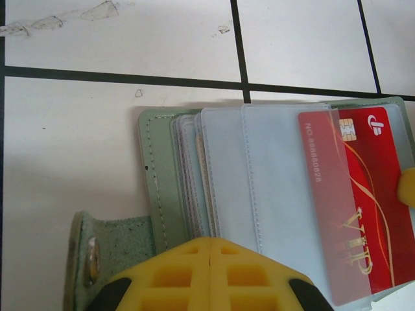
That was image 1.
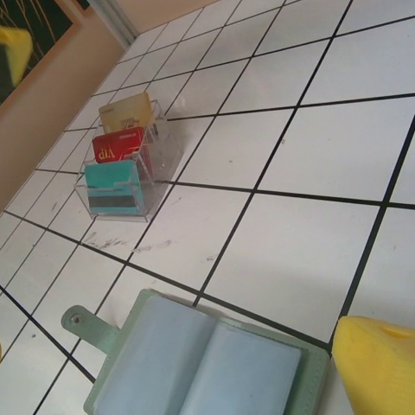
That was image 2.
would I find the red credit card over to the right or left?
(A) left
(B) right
(A) left
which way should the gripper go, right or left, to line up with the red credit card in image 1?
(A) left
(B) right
(B) right
